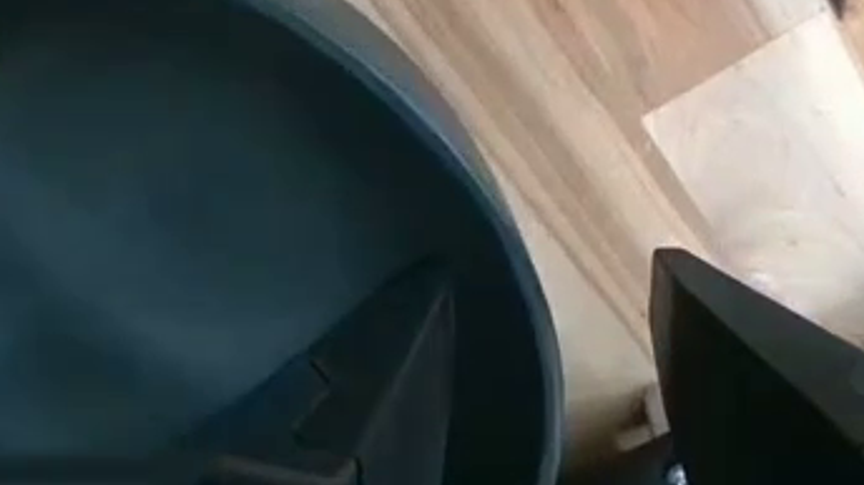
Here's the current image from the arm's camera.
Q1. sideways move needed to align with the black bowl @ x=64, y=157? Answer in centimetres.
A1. Taken left-right from the claw, the black bowl @ x=64, y=157 is located 9 cm to the left.

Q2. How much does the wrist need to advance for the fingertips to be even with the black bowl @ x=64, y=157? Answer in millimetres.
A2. The remaining forward travel before the fingers are even with the black bowl @ x=64, y=157 is 50 mm.

